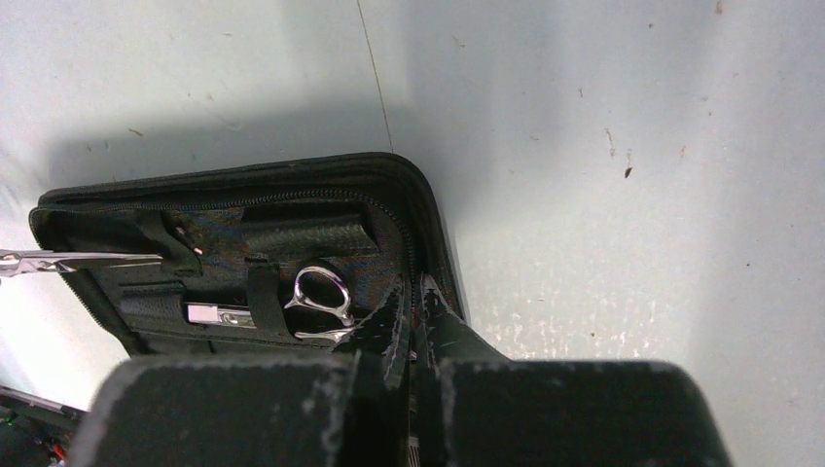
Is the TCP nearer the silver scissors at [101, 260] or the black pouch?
the black pouch

